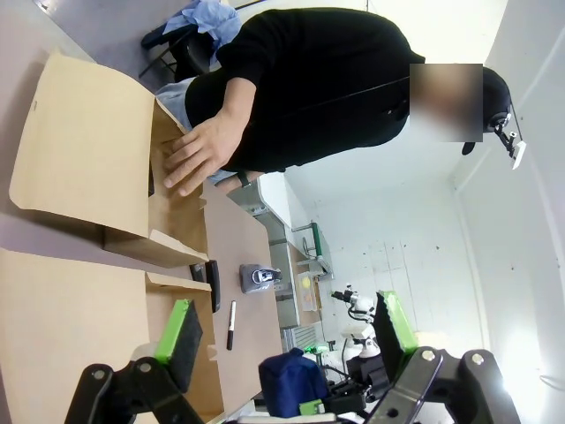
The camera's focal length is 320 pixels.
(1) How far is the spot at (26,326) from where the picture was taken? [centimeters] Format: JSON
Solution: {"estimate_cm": 21.2}
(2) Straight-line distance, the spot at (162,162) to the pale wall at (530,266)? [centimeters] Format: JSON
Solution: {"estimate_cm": 295.8}
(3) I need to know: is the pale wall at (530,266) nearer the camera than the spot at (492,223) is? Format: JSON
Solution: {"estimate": true}
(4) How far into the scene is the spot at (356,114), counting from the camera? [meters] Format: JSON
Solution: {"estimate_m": 0.741}
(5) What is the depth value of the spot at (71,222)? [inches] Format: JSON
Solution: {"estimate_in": 14.1}
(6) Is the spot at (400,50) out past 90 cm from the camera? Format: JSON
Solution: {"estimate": false}
